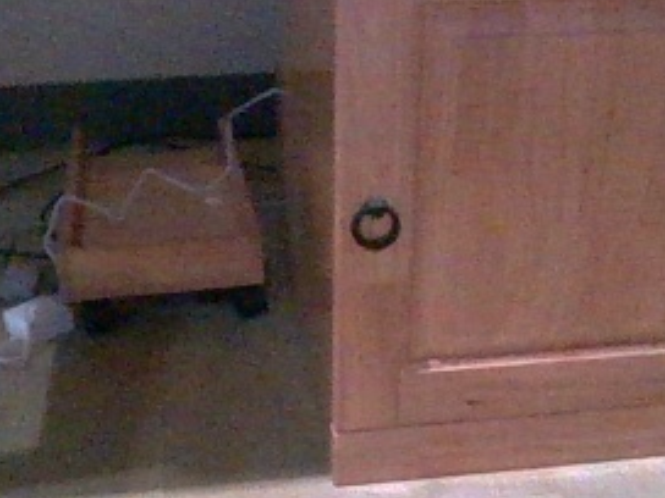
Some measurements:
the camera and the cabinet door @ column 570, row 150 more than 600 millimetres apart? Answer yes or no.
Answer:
yes
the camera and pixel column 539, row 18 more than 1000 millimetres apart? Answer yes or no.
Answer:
no
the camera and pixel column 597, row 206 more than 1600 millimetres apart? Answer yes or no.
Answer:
no
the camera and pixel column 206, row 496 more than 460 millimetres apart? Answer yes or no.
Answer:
yes
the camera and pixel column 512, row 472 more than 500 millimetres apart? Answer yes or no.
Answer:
yes
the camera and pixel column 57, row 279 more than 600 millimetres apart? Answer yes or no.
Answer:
yes
